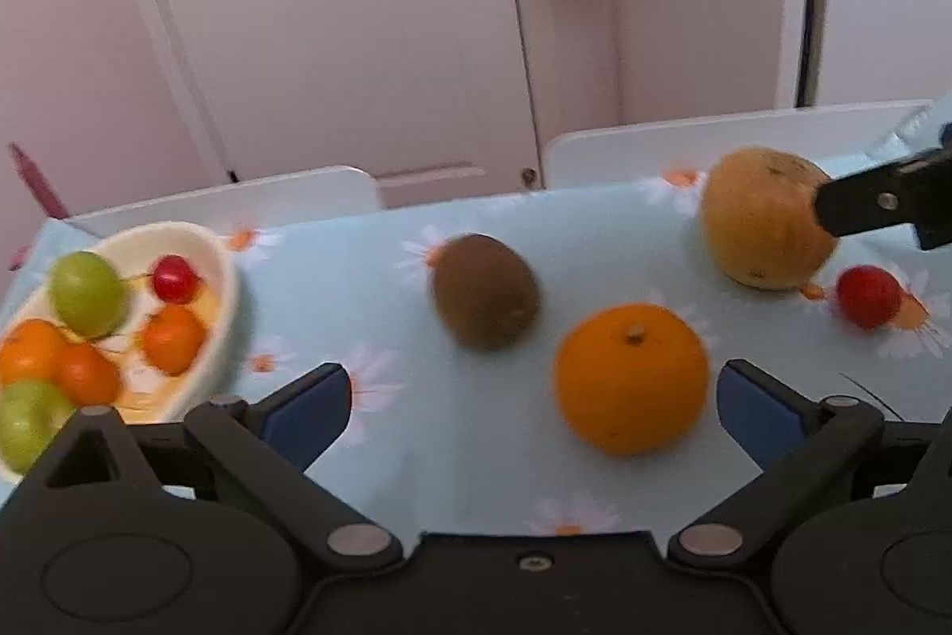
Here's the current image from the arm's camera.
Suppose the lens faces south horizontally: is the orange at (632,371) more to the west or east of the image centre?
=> west
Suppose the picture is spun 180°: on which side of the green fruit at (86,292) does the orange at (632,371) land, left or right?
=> left
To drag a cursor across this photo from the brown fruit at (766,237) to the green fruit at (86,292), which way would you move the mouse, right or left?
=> left
